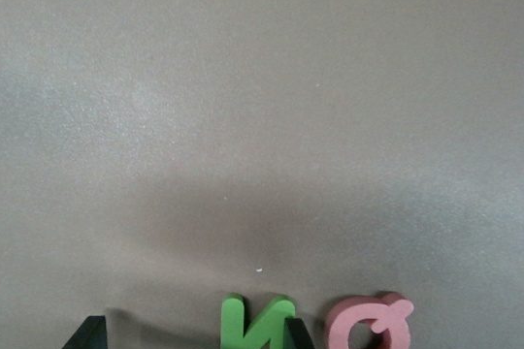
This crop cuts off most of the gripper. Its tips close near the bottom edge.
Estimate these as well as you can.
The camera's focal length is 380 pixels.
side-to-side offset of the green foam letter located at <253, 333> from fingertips 0.025 metres to the right
